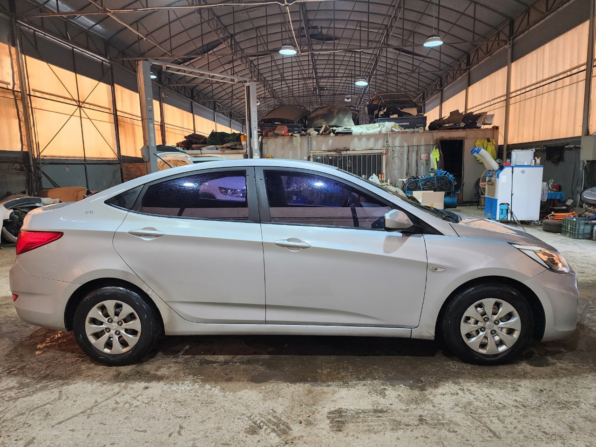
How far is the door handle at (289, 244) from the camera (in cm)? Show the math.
Opposite edges: (273, 242), (311, 246)
Actual size ≈ 24.8 cm
Apparent size = √((311 - 273)² + (246 - 242)²) = 38 px
Focal length ≈ 400 px
Distance from the camera = focal length × actual size / apparent size = 400 × 24.8 / 38 = 261.1 cm
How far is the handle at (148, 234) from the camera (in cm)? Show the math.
Opposite edges: (128, 233), (164, 234)
Actual size ≈ 24.1 cm
Apparent size = √((164 - 128)² + (234 - 233)²) = 36 px
Distance from the camera = focal length × actual size / apparent size = 400 × 24.1 / 36 = 267.8 cm
